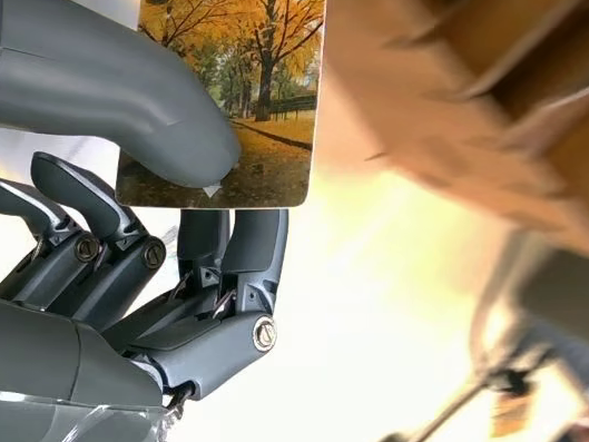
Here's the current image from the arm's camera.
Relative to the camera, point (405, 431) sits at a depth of 42.9 centimeters.
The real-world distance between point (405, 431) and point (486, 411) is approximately 9.6 centimeters.
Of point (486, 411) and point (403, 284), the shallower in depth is point (403, 284).
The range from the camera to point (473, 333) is 42.5 centimeters.
